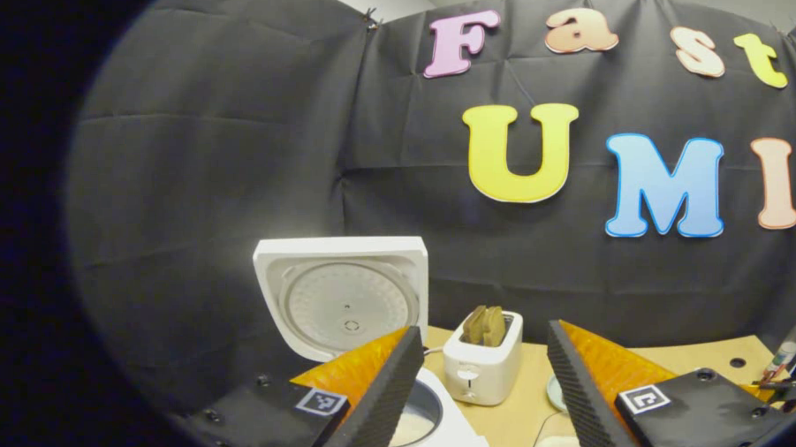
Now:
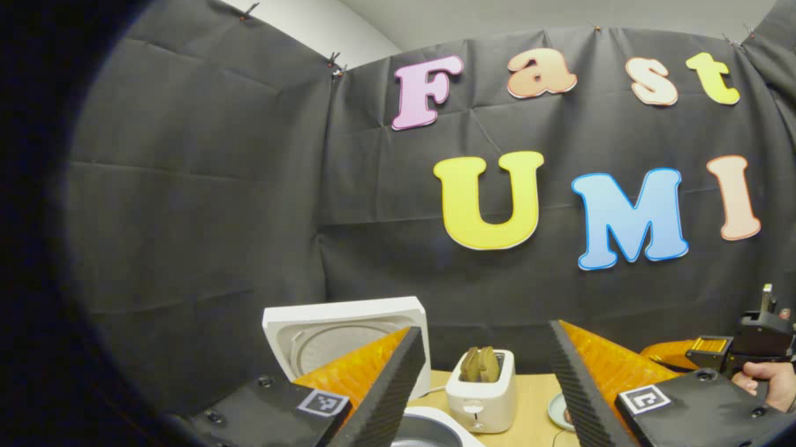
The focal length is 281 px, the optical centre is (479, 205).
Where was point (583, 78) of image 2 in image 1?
[625, 39]
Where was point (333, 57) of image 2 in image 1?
[369, 12]
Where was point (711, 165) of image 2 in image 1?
[755, 145]
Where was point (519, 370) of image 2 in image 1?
[525, 337]
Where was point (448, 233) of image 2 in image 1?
[472, 182]
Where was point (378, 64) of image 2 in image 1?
[414, 18]
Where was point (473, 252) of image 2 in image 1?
[495, 203]
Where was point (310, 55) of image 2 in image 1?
[345, 10]
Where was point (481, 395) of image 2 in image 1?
[479, 360]
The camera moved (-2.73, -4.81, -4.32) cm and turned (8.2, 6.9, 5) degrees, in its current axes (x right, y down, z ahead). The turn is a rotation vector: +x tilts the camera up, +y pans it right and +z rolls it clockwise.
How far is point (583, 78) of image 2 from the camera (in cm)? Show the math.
In image 1: (625, 39)
Lens distortion: too large to triangulate
Depth by eye: about 90.3 cm
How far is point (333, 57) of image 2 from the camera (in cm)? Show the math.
In image 1: (369, 12)
Lens distortion: too large to triangulate
Depth by eye: about 121.8 cm
